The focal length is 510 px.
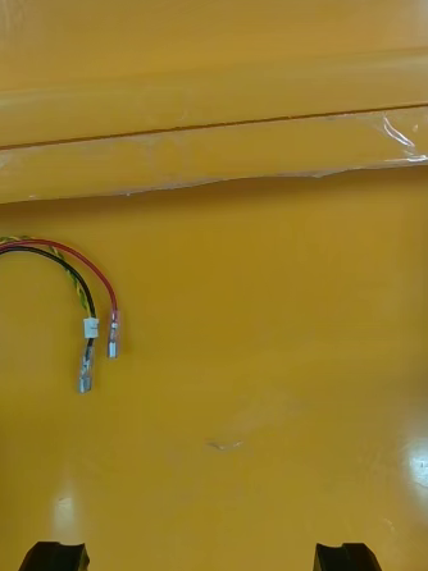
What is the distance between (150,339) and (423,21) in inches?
6.74

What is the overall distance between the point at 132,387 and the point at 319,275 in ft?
0.332

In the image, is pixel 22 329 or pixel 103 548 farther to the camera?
pixel 103 548

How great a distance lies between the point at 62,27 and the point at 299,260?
0.436 feet

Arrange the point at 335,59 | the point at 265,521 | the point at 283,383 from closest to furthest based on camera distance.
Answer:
1. the point at 335,59
2. the point at 283,383
3. the point at 265,521

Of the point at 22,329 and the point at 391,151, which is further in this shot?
the point at 22,329

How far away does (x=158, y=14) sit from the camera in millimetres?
196

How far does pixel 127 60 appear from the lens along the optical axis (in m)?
0.200

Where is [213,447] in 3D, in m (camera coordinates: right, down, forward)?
(0.000, 0.081, 0.249)

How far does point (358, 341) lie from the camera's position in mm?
237

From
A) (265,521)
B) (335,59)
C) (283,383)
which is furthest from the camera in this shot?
(265,521)

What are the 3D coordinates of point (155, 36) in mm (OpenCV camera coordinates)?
(-22, -95, 198)

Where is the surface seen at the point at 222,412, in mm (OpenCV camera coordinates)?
(4, 62, 244)

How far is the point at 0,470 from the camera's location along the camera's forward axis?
248mm

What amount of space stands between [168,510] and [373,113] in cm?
21.2

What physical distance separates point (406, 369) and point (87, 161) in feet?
0.580

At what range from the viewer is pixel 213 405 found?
9.54 inches

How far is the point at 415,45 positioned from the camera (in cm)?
20.3

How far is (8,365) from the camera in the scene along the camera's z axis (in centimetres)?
23.3

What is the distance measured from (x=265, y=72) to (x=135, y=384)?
0.151 meters

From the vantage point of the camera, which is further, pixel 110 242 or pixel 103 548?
pixel 103 548

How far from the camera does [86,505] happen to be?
0.255m

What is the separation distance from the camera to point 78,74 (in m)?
0.200
